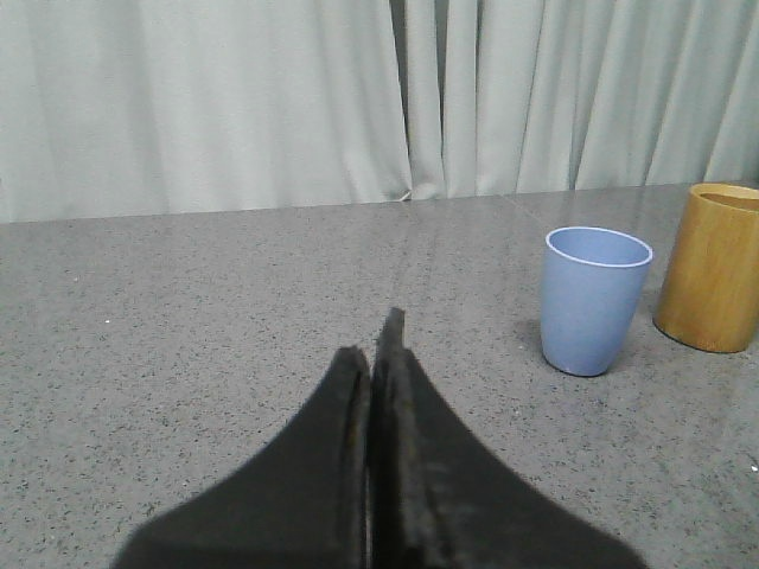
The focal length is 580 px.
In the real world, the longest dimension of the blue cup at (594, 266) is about 12 cm.
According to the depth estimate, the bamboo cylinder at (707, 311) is 50 cm from the camera.
